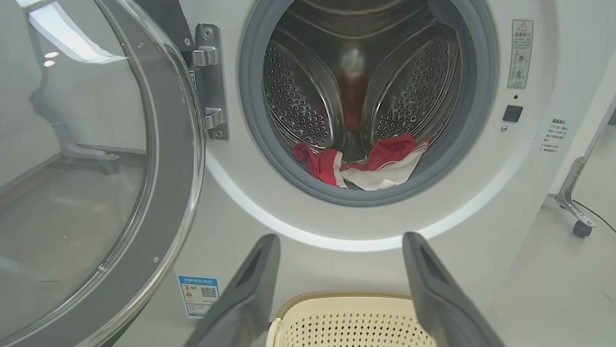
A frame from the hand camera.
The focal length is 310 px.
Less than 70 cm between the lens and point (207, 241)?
Yes.
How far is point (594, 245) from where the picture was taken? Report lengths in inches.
I'd say 34.9 in.
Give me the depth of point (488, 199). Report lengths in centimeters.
Looks like 42.7 cm.
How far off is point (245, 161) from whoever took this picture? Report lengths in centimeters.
Depth: 43.9 cm.
